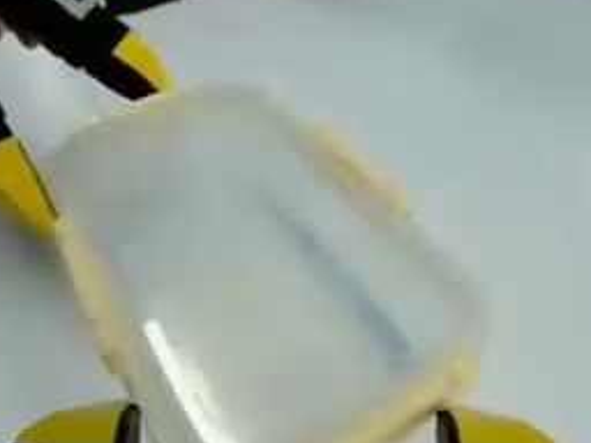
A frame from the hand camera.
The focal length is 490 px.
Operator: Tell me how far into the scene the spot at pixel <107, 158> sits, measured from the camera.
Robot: From where the picture was taken, the spot at pixel <107, 158> is about 8 inches away.
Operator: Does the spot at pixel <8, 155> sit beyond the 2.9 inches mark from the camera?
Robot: yes
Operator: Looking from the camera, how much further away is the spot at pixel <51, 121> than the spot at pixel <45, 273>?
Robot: Compared with the spot at pixel <45, 273>, the spot at pixel <51, 121> is farther from the lens by 4 inches.
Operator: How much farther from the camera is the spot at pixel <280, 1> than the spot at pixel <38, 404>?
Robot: Along the optical axis, the spot at pixel <280, 1> is offset behind the spot at pixel <38, 404> by 12 inches.
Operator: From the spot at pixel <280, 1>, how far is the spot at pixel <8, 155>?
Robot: A string stretched from the spot at pixel <280, 1> to the spot at pixel <8, 155> would measure 16 inches.
